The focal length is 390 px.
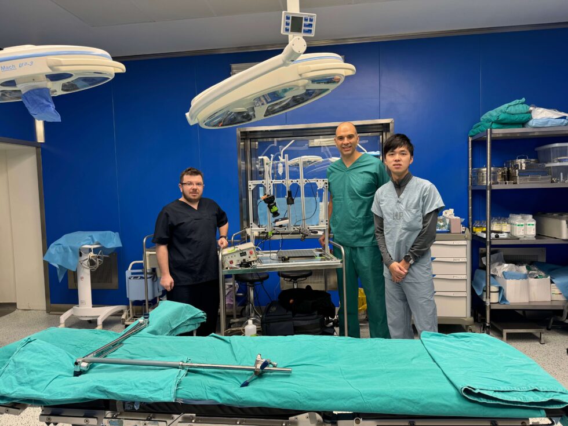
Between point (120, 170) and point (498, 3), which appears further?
point (120, 170)

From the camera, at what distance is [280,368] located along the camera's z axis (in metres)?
1.45

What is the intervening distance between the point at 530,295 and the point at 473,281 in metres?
0.49

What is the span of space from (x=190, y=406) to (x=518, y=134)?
11.2 feet

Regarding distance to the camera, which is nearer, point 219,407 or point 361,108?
point 219,407

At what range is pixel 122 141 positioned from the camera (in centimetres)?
429

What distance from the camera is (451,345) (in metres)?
1.67

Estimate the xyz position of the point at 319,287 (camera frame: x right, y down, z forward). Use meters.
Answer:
(0.38, 0.81, 4.23)

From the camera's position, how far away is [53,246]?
3822mm

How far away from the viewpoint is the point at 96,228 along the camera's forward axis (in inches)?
174

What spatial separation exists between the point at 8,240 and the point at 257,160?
3246 millimetres

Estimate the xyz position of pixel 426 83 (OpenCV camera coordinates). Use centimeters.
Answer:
(143, -130, 389)

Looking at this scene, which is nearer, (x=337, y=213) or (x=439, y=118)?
(x=337, y=213)

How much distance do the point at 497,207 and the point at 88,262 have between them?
412 centimetres

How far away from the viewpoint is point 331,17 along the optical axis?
344 cm

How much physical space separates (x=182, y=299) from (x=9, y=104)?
3.07m

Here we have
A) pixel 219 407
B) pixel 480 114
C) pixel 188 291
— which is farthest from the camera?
pixel 480 114

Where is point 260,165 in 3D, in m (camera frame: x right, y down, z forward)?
(-0.25, -0.52, 4.21)

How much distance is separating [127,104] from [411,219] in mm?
3333

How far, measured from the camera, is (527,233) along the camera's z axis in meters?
3.48

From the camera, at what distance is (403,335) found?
260 centimetres

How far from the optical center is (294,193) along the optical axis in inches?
167

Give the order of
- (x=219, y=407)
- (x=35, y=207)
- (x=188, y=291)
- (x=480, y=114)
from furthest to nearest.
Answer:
1. (x=35, y=207)
2. (x=480, y=114)
3. (x=188, y=291)
4. (x=219, y=407)
